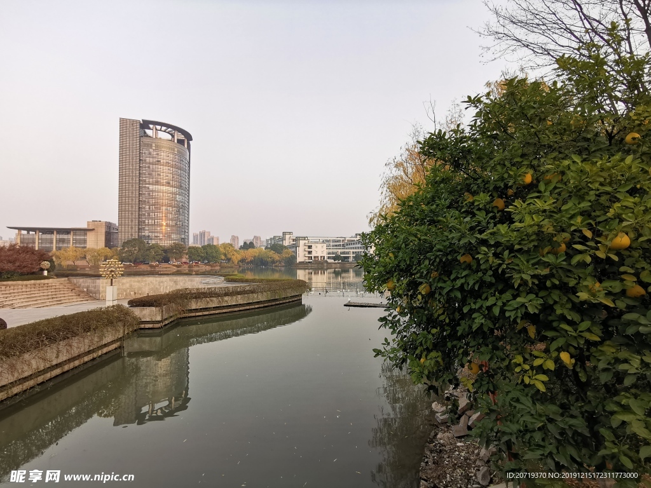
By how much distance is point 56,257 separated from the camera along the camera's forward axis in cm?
6569

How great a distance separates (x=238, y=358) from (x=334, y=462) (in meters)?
6.23

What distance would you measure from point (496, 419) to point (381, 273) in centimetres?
167

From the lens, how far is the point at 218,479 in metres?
4.60

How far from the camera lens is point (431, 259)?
287cm

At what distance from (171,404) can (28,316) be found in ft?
43.0

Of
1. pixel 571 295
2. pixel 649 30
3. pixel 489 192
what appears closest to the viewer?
pixel 571 295

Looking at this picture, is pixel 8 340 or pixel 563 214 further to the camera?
pixel 8 340

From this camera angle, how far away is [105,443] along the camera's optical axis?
554 centimetres

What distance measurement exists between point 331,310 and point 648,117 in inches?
752

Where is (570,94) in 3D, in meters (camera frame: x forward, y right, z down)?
(2.94, 2.23, -1.36)

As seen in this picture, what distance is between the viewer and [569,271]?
2141 mm

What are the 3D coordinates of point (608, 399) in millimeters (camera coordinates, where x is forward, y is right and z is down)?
(1992, 1748, 961)

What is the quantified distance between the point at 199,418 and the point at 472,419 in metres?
5.06

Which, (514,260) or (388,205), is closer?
(514,260)

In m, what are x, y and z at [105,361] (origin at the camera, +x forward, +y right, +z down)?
(10.45, -7.15, 3.81)

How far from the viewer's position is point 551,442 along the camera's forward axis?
2115 mm

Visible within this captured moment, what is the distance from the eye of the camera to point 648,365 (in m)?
1.82

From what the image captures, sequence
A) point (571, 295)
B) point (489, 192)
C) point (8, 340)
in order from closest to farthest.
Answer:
point (571, 295) < point (489, 192) < point (8, 340)

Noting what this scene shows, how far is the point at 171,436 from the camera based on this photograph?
5.74 meters

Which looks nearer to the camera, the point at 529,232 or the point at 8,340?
the point at 529,232

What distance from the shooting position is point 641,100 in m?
2.65

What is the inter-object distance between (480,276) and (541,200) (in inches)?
26.7
